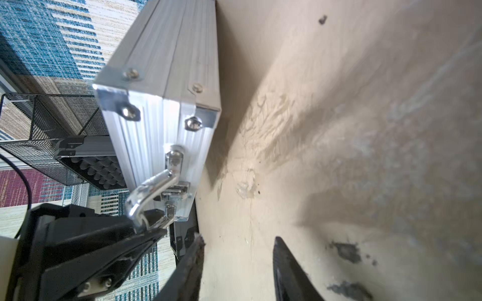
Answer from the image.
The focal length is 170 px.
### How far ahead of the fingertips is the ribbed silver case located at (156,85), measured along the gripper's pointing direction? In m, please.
Along the tool axis, the ribbed silver case located at (156,85) sits beyond the tool tip by 0.038 m.

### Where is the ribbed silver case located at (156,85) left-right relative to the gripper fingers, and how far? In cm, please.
The lateral move that lines the hand up with the ribbed silver case located at (156,85) is 4.7 cm left.

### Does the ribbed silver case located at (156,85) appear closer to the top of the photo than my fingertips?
Yes.

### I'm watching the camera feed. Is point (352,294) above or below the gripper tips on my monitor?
In the 2D image, point (352,294) is below the gripper tips.

